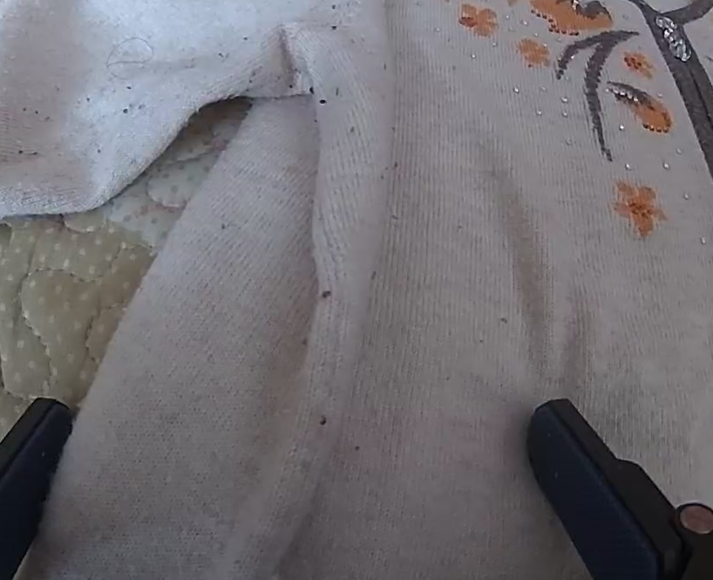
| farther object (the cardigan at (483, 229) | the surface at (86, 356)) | the cardigan at (483, 229) |
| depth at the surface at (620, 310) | 12.9 centimetres |
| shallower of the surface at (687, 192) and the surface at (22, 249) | the surface at (22, 249) |
